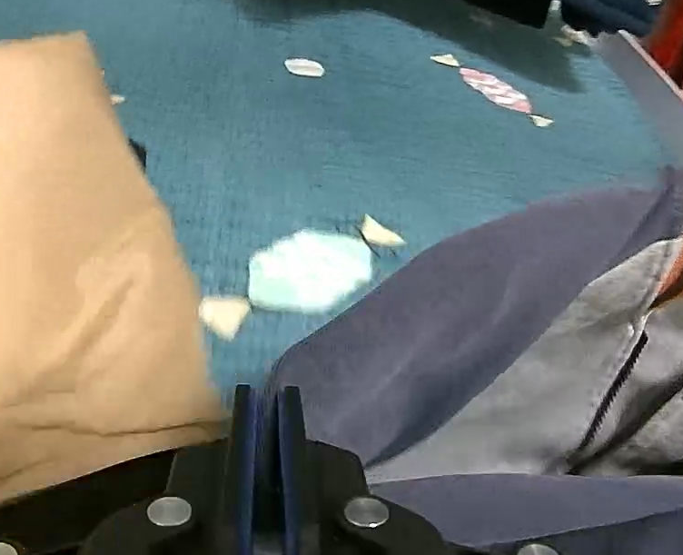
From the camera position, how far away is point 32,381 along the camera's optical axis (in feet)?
0.576

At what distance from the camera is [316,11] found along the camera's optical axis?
67.2 cm

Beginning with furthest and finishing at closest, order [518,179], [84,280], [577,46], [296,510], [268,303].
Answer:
[577,46] > [518,179] > [268,303] > [84,280] > [296,510]

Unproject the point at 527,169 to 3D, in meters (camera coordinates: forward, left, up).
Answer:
(0.566, -0.201, 0.113)

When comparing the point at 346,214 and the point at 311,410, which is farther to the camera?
the point at 346,214

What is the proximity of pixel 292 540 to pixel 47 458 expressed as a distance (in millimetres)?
145

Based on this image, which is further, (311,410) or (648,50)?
(648,50)

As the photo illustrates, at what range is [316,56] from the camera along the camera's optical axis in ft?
1.956

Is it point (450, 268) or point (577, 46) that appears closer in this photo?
point (450, 268)

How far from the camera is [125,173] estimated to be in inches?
9.82

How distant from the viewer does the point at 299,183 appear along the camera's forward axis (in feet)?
1.499

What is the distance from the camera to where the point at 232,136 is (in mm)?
472

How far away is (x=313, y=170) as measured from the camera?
0.471 m

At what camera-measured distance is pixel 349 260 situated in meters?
0.417

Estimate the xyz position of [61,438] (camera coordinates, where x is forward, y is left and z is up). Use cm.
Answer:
(18.1, 10.2, -6.1)

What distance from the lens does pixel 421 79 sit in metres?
0.624

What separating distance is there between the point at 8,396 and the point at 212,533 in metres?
0.136

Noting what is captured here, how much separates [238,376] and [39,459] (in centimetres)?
16.4

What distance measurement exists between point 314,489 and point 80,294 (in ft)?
0.505

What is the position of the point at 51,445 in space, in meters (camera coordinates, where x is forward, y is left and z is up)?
(0.178, 0.105, -0.064)

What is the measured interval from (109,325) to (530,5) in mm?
740

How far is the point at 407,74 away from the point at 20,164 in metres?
0.506

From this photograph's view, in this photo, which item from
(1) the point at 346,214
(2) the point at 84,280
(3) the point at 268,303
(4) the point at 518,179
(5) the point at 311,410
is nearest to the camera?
(5) the point at 311,410
